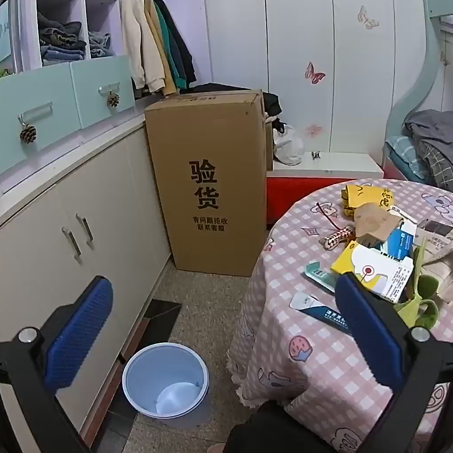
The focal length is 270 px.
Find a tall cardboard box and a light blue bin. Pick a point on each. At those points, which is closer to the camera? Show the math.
Tall cardboard box: pixel (206, 139), depth ≈ 100.0 cm
Light blue bin: pixel (165, 378), depth ≈ 78.2 cm
Compare the depths: 78.2 < 100.0
Answer: light blue bin
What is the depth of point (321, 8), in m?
1.210
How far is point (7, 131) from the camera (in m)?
0.521
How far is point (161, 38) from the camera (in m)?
1.065
